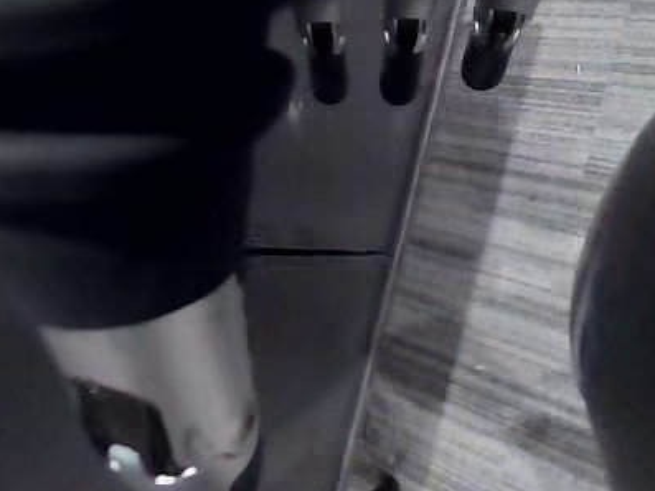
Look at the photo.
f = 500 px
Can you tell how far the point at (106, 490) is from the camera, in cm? ~26.8 cm
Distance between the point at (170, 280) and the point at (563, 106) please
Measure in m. ~0.637 m
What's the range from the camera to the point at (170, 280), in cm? ~6.6 cm
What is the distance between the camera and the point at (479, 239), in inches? ~25.2 in
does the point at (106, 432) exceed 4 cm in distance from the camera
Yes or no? yes
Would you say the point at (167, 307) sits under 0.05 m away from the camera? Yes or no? no
